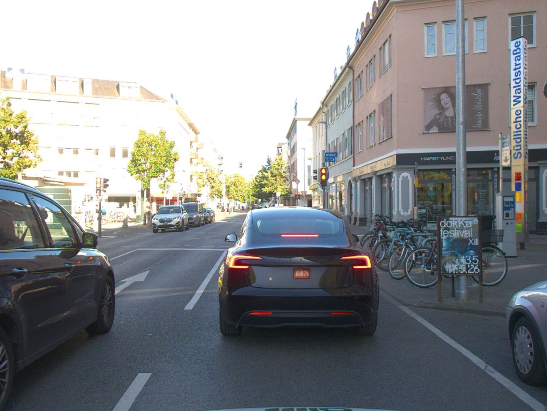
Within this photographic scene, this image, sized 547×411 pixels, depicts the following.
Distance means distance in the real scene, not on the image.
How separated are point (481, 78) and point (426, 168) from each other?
4.74 metres

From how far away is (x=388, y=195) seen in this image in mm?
30193

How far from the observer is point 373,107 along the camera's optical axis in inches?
1304

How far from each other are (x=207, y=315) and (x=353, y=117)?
33.4 meters

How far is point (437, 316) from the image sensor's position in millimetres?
7513

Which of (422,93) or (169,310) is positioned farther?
(422,93)

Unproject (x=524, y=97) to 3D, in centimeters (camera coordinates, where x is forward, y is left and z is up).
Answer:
(1673, -767, 314)

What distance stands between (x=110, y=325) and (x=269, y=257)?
221 centimetres

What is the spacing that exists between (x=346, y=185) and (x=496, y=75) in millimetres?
18968

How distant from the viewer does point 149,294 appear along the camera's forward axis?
30.7ft

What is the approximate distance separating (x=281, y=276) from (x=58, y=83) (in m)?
82.0

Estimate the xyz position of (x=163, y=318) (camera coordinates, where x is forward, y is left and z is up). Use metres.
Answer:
(7.49, 1.48, -1.45)

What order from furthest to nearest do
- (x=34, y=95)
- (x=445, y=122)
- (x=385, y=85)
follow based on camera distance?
1. (x=34, y=95)
2. (x=385, y=85)
3. (x=445, y=122)

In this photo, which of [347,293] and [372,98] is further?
[372,98]

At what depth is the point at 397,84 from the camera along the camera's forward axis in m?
27.3

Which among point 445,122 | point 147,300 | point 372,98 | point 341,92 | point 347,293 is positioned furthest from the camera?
point 341,92

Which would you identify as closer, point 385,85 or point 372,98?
point 385,85

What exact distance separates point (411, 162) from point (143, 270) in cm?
1742

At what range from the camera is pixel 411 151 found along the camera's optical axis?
27.1 meters

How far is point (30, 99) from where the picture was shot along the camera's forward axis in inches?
3027

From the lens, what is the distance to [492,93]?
25.9 m

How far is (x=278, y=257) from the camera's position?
5672 millimetres

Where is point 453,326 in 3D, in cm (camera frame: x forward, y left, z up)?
(692, -226, -145)
